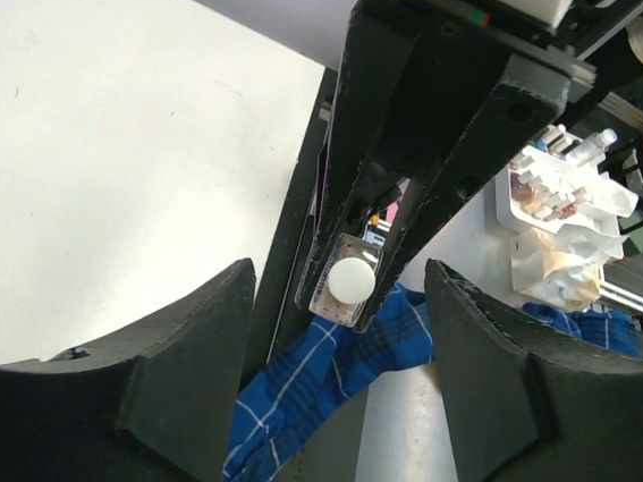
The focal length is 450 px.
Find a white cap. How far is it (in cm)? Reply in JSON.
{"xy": [353, 280], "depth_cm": 17.3}
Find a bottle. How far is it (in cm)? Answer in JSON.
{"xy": [594, 146], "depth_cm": 84.6}
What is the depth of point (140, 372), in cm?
6.4
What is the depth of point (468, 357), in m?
0.091
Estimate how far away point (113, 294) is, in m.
0.473
